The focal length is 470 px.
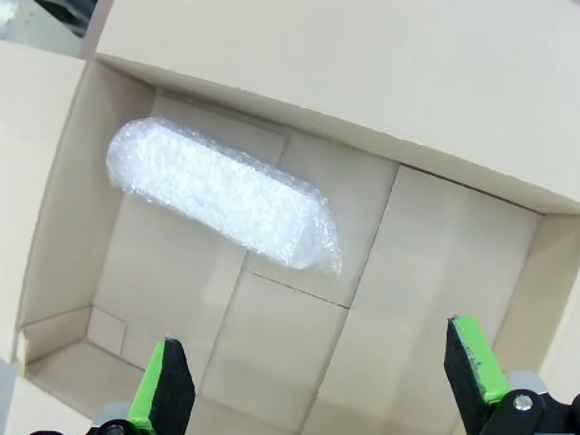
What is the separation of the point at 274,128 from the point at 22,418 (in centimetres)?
31.2

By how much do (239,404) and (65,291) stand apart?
0.583 ft

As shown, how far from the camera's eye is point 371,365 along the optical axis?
1.212ft

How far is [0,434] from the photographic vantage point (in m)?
1.509

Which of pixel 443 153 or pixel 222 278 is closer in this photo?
pixel 443 153

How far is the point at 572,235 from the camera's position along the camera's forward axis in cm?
27.9

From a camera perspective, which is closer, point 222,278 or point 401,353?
point 401,353

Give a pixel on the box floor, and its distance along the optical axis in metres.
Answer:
[280,337], 0.383 metres

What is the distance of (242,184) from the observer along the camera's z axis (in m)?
0.304

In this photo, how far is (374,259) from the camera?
366mm

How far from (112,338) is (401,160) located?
299 millimetres

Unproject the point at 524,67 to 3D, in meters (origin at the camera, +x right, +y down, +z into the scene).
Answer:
(0.138, -0.087, 0.245)

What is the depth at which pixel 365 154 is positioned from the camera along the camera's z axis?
0.365m

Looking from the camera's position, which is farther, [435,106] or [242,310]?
[242,310]

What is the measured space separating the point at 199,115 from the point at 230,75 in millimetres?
118

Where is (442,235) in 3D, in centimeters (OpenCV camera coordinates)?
(11.9, 1.5, 35.7)

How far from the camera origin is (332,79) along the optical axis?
26.6 cm

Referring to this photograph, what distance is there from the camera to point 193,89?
1.085ft
